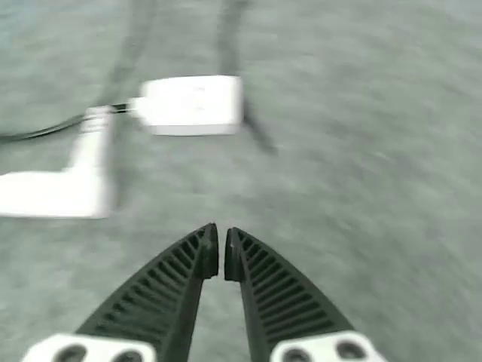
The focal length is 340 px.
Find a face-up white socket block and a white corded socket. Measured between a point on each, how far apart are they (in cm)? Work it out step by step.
Face-up white socket block: pixel (181, 105), depth ≈ 19.0 cm
White corded socket: pixel (79, 191), depth ≈ 17.3 cm
Difference across the image ≈ 6.8 cm
Depth difference = 19.0 − 17.3 = 1.7 cm
Distance = √(difference across the image² + depth difference²) = √(6.8² + 1.7²) = 7.0 cm
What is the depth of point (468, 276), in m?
0.208
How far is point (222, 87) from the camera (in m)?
0.193
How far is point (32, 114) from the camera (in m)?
0.200
